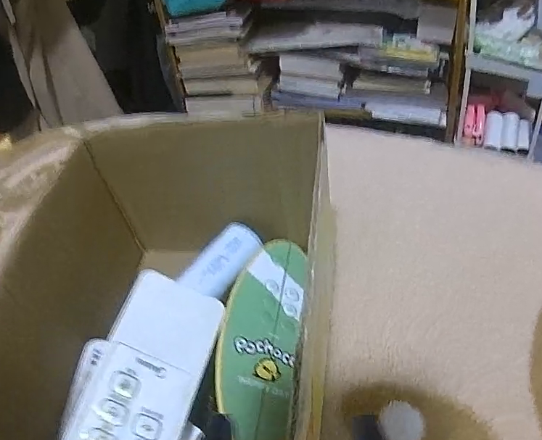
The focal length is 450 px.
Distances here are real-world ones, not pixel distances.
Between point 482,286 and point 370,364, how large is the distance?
9.8 centimetres

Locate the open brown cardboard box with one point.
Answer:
[320,267]

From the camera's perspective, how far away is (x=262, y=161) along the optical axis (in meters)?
0.250

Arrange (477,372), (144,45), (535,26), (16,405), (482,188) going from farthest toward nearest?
(144,45), (535,26), (482,188), (477,372), (16,405)

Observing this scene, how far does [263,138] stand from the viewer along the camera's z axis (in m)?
0.239

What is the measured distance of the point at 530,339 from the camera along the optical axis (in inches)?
9.27

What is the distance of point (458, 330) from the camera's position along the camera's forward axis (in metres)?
0.249

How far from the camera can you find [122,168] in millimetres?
267

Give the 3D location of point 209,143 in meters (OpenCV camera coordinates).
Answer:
(-0.034, -0.043, 0.247)

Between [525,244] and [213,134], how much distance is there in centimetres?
23.2

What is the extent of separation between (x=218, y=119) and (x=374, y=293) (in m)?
0.144

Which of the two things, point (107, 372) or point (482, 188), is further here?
point (482, 188)

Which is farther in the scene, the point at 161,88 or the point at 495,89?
the point at 161,88

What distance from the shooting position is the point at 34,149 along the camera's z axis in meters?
0.541

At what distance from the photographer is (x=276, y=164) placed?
25.0 cm

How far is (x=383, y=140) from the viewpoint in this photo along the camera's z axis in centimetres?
41.0

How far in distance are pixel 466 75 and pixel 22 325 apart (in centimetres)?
95.8

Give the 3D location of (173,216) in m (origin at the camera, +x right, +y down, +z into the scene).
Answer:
(-0.064, -0.004, 0.294)
